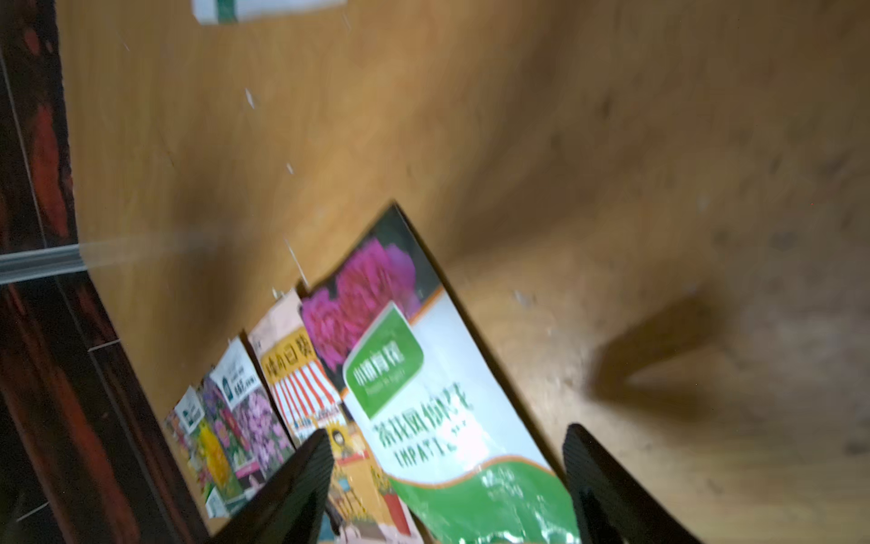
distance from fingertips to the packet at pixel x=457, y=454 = 5.8 centimeters
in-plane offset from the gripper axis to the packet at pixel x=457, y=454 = right 0.7 centimeters; down 4.9 centimeters
